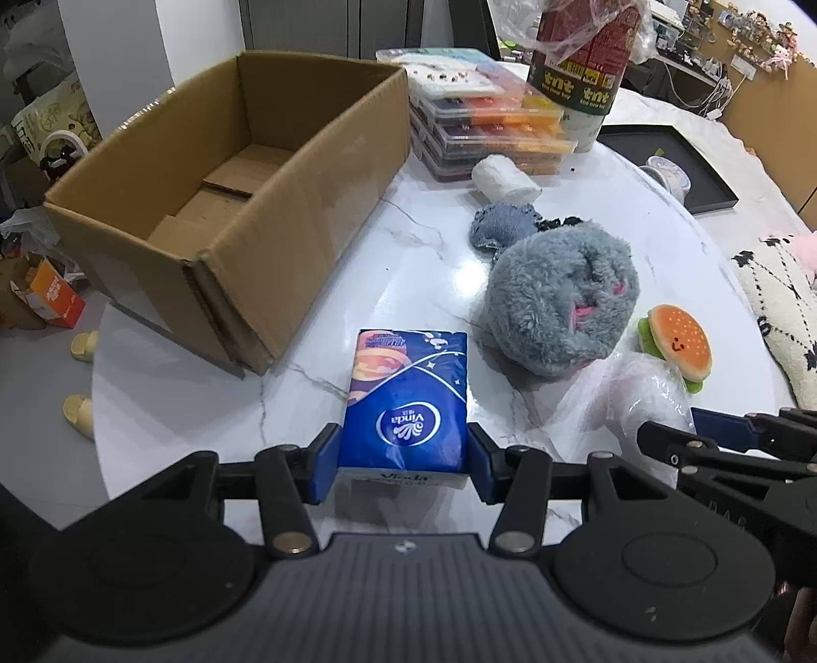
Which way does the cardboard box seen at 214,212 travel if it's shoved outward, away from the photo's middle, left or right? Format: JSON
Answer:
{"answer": "left"}
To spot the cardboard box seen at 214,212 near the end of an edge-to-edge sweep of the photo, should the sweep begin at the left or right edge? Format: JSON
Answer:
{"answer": "right"}
